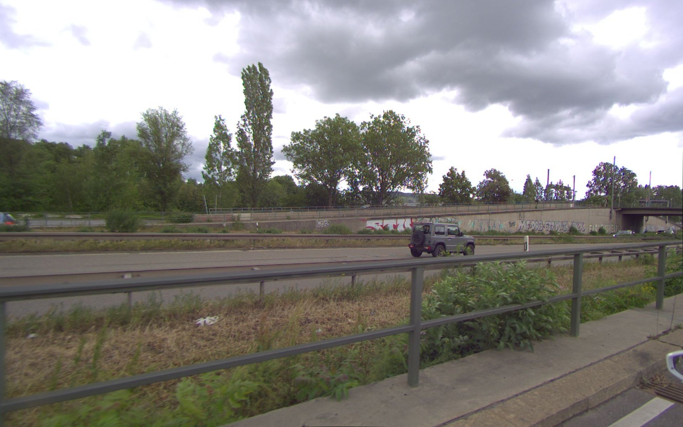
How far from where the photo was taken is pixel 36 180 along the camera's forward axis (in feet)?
116

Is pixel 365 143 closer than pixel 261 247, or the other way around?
pixel 261 247

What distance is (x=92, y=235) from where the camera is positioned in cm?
1465

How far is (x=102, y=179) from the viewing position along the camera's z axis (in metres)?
37.5

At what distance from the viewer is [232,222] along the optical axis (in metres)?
32.1

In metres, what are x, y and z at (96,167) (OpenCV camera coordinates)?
(-27.11, -5.07, 38.34)

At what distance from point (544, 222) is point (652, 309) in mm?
68593

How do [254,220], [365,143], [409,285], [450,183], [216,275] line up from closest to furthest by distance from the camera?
1. [216,275]
2. [409,285]
3. [254,220]
4. [365,143]
5. [450,183]

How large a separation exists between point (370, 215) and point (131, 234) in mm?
28780

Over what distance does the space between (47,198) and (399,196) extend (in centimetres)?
5097

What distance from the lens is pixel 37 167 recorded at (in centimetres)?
3527

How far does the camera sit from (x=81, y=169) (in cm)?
4243

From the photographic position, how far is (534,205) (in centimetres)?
6251

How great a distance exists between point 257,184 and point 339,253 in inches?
1309

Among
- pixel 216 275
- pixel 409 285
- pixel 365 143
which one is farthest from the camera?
pixel 365 143

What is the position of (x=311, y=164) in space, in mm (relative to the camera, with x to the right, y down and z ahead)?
(-4319, -6635, 46498)

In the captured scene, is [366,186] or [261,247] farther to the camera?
[366,186]

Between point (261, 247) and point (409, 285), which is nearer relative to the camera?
point (409, 285)

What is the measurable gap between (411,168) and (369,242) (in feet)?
101

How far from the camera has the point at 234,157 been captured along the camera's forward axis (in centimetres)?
4673

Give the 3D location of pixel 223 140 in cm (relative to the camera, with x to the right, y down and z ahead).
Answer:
(-1750, -1050, 5091)

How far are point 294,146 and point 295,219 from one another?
562 inches

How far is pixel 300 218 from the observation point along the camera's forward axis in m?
36.2
